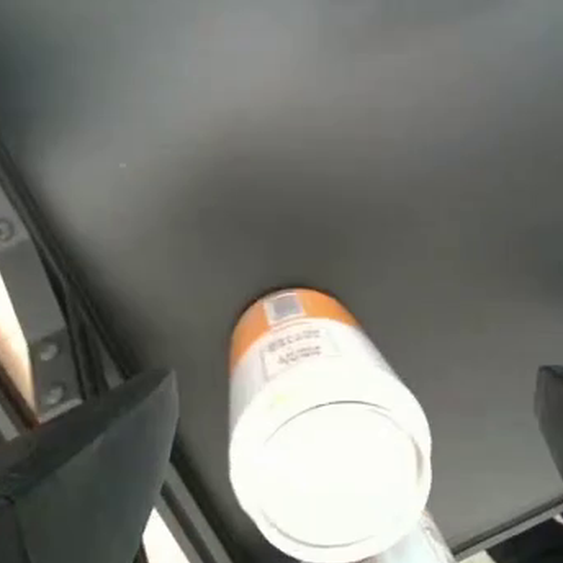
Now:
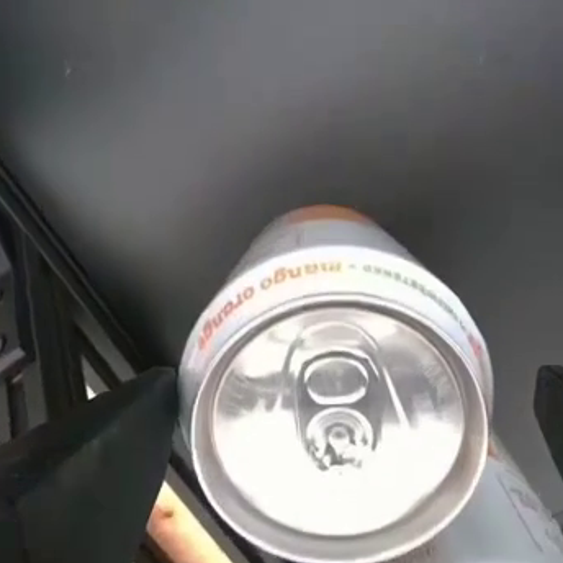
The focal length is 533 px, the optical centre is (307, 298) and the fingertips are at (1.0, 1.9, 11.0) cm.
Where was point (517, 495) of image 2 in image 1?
[429, 531]
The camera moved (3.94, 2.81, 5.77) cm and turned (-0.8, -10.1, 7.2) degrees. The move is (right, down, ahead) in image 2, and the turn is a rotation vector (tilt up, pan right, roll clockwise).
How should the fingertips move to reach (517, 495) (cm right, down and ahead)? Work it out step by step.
In image 1: (429, 531)
Lens distortion: small
With the camera's turn undone = (429, 531) rotated by (0.8, 10.1, -7.2) degrees = (562, 513)
Disparity in x = 562 - 517 = 45 px
Pixels from centre = 562 - 307 = 255 px
Depth = (focal length * move right - pixels from centre * move ahead) / disparity = (533 * 3.94 - 255 * 5.77) / 45 = (2100.02 - 1471.35) / 45 = 628.67 / 45 = 14.0 cm
Right of the camera = (x - centre x) * depth / focal length = (517 - 307) * 14.0 / 533 = 5.5 cm
Down from the camera = (y - centre y) * depth / focal length = (495 - 298) * 14.0 / 533 = 5.2 cm
From the fingertips = (right, down, depth) - fingertips = (5.5, 5.2, 14.0) - (1.0, 1.9, 11.0) = (4.5, 3.3, 3.0) cm
Between the fingers? no
